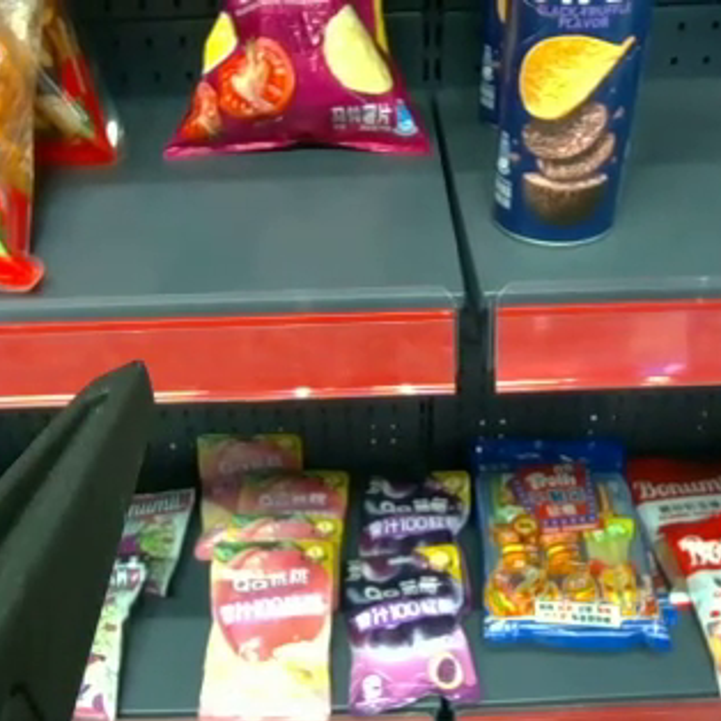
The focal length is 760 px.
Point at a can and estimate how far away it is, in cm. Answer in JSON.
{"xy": [572, 37], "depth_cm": 32.9}
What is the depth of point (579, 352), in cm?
35.5
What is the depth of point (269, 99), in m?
0.458
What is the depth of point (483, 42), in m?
0.554
